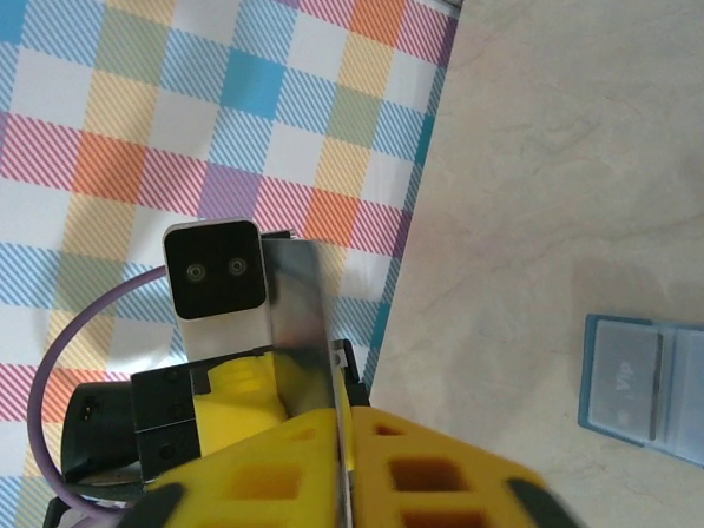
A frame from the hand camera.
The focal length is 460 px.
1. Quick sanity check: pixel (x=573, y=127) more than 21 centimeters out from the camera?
yep
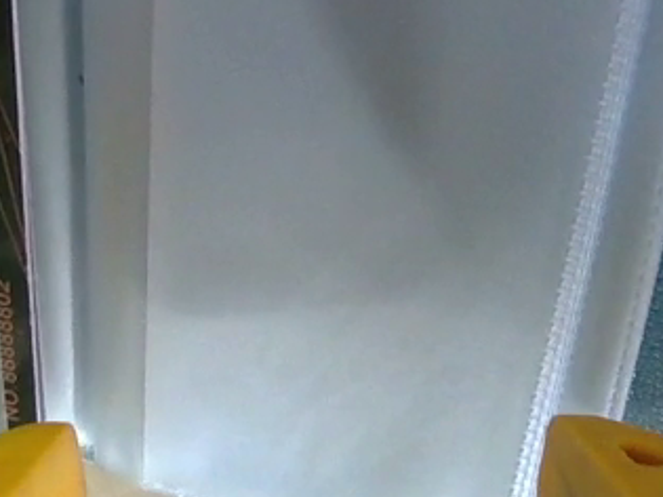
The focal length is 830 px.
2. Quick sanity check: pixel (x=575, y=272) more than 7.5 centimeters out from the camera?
yep
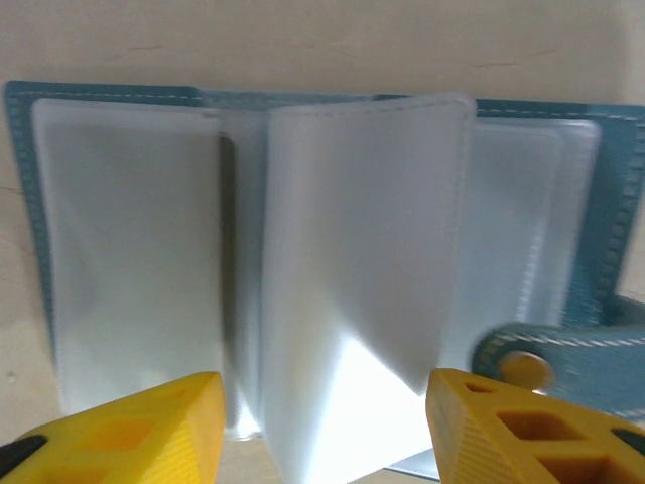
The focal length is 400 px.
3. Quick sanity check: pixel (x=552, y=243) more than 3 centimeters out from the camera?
yep
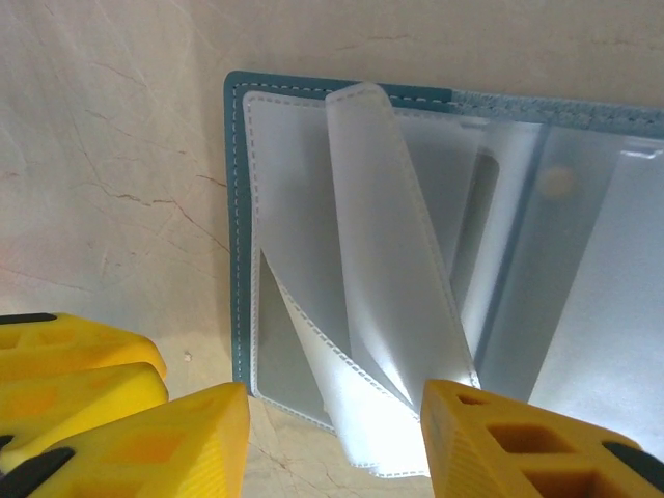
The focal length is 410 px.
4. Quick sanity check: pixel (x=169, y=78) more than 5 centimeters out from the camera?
yep
